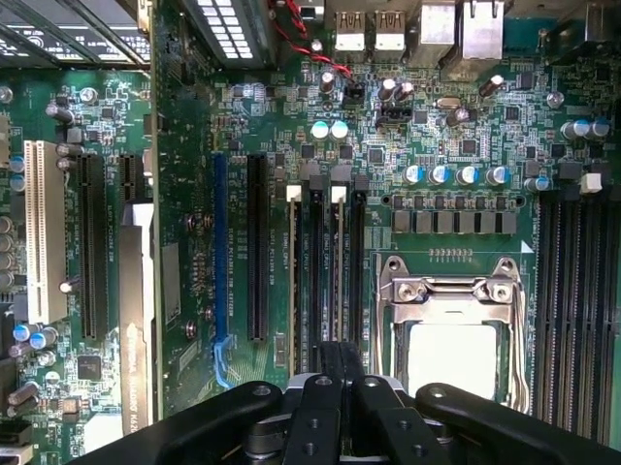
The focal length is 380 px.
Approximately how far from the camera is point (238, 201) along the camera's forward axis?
189mm

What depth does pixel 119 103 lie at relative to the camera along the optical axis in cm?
18.7

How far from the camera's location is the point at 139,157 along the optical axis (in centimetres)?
18.4

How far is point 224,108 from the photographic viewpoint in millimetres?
187

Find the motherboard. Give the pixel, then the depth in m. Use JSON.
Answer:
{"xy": [194, 144], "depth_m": 0.151}

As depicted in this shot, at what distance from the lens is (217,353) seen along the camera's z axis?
18.1 centimetres

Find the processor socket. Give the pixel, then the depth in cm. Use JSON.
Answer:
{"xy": [450, 329], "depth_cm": 18.5}

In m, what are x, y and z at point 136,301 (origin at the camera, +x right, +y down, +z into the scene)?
(-0.056, 0.021, 0.122)

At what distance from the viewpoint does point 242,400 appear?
9.5 centimetres

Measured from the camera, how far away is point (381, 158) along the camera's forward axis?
187 millimetres

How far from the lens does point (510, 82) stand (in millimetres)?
186

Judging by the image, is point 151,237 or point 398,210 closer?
point 151,237

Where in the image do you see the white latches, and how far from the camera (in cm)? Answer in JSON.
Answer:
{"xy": [294, 192], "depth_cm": 17.0}

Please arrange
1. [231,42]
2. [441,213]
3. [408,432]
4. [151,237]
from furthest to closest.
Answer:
[441,213] > [231,42] > [151,237] > [408,432]

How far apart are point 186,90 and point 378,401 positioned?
12.4 cm

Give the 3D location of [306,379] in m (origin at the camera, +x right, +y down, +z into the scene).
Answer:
(-0.001, 0.043, 0.114)

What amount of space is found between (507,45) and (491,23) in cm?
2.9

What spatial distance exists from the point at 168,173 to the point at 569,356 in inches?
8.09

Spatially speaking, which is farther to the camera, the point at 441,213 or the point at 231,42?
the point at 441,213

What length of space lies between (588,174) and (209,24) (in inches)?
6.84
